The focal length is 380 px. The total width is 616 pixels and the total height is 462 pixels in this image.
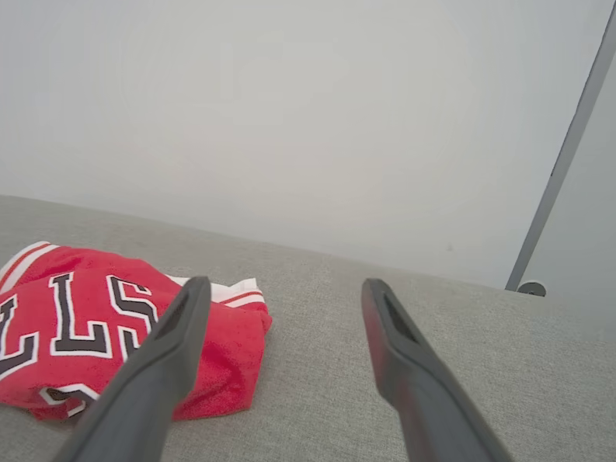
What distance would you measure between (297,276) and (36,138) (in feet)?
2.072

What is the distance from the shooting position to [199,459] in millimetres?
209

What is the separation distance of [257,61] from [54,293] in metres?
0.460

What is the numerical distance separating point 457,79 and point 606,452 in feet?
1.434

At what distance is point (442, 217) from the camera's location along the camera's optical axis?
0.612m

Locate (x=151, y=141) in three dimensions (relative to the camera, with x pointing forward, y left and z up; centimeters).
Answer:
(64.4, 27.4, 15.6)

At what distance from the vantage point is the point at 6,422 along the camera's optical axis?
0.213 m

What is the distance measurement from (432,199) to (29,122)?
736 mm

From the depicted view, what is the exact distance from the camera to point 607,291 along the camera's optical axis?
64.5cm

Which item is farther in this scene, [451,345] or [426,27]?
[426,27]

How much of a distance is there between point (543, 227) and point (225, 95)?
534mm

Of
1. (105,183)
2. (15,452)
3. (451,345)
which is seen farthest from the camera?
(105,183)

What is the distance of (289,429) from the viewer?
0.758 feet

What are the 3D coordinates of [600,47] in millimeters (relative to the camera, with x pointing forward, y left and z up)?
(476, -358, 225)

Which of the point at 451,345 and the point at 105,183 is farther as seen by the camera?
the point at 105,183

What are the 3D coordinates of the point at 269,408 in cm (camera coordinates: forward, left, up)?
(24.1, 2.5, -11.2)

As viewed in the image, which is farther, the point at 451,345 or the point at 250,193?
the point at 250,193

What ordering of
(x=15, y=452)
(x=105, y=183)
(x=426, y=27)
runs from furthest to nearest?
(x=105, y=183) > (x=426, y=27) > (x=15, y=452)

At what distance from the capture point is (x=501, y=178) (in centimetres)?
56.7

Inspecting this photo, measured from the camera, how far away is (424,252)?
64.4 cm

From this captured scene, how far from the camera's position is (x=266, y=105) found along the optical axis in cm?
58.4

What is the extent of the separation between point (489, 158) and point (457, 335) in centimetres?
32.4

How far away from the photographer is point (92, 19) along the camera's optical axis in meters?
0.568
